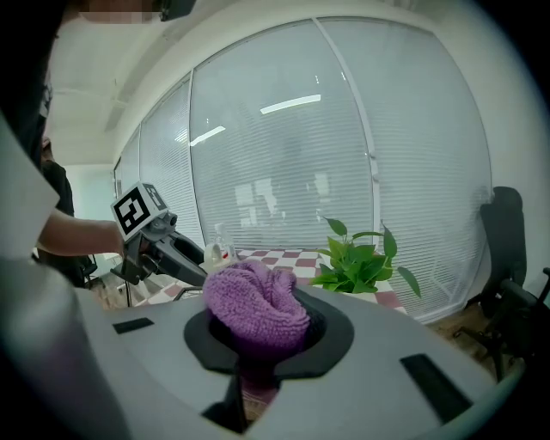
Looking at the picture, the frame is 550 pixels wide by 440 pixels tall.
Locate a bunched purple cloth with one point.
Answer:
(255, 312)

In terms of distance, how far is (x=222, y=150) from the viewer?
28.99 inches

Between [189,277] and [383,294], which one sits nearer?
[189,277]

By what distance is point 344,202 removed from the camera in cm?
58.9

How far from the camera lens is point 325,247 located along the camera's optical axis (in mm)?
650

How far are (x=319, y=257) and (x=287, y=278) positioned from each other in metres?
0.523

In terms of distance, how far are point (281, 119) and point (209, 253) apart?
0.724 meters

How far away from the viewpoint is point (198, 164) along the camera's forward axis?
812 mm

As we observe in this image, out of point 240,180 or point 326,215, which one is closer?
point 326,215

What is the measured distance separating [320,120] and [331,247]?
0.623 metres

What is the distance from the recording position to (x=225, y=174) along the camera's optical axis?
0.760m

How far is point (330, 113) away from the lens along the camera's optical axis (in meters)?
0.515

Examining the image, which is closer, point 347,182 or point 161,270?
point 161,270

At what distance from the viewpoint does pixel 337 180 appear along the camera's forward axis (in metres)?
0.580

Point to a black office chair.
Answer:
(507, 250)

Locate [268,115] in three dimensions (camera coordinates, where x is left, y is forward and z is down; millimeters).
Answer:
(29, 611, -571)

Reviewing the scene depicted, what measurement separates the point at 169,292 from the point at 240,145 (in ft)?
2.658

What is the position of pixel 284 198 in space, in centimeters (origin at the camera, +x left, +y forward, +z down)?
(-5.8, 67.9, -10.6)

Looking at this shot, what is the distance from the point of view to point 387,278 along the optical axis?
20.3 centimetres
